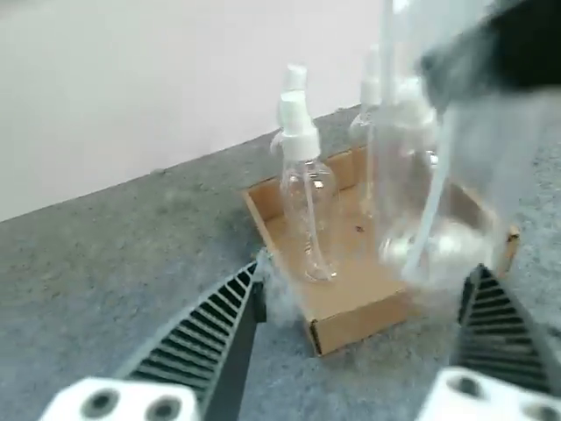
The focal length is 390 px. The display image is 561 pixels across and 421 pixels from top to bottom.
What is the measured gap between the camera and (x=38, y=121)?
1.371ft

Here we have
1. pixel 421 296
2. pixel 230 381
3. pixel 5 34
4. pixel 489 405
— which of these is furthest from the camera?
pixel 5 34

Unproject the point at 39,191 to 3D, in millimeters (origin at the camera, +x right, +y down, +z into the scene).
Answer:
(-278, -21, 460)

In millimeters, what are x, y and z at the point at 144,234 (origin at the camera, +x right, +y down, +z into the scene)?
(-129, 23, 377)

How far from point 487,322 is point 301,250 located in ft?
0.76

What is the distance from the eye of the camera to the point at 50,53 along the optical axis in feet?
1.27

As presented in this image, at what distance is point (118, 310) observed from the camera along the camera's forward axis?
31.6 centimetres

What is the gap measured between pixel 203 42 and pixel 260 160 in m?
0.14

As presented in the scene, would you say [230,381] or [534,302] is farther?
[534,302]

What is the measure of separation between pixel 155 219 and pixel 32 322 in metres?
0.13

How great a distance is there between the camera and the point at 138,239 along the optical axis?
37.4 centimetres

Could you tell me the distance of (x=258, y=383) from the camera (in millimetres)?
255

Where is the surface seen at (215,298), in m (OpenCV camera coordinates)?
(-0.019, 0.025, 0.113)

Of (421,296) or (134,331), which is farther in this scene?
(134,331)

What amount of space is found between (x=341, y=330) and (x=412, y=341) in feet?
0.16

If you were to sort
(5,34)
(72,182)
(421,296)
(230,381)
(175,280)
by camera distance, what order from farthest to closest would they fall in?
(72,182) → (5,34) → (175,280) → (421,296) → (230,381)

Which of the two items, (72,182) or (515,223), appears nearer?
(515,223)

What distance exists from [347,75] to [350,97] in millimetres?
28

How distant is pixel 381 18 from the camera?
45.2 cm

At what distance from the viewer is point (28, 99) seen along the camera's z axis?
0.40m

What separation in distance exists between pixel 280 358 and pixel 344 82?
0.34 metres

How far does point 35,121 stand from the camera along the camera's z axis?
1.369ft

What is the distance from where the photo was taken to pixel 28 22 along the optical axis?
1.206ft
